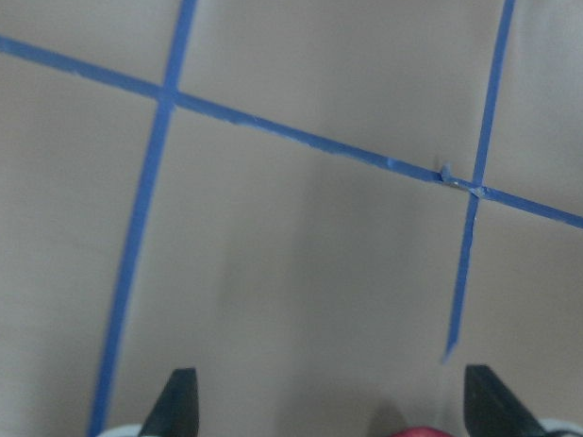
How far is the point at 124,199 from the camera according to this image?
11.07 inches

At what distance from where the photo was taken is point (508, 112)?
1.204 feet

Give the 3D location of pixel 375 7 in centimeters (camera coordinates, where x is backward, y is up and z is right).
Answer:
(-33.7, 16.3, 6.5)

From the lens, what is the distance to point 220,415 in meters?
0.29

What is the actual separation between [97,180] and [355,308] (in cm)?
19.6

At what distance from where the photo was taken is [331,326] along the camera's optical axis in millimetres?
315

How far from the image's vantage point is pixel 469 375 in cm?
14.0

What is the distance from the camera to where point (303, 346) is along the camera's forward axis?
308 mm

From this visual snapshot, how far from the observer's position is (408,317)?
13.07 inches

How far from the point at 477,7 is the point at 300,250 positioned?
0.25m

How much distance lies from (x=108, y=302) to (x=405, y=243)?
21.4 centimetres

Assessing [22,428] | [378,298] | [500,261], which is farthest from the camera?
[500,261]

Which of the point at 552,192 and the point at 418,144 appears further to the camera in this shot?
the point at 552,192

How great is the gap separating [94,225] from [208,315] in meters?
0.09

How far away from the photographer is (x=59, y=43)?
0.903 ft

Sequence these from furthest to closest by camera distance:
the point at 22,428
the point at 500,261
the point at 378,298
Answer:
1. the point at 500,261
2. the point at 378,298
3. the point at 22,428

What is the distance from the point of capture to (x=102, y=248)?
0.906 feet

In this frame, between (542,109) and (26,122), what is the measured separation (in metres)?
0.40

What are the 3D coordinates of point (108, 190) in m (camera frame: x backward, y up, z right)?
(-0.279, 0.018, -0.117)

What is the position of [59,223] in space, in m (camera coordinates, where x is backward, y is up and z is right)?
(-0.271, -0.003, -0.143)

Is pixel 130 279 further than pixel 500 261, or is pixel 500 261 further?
pixel 500 261

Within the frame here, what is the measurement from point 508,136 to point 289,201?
199mm

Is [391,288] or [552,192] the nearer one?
[391,288]
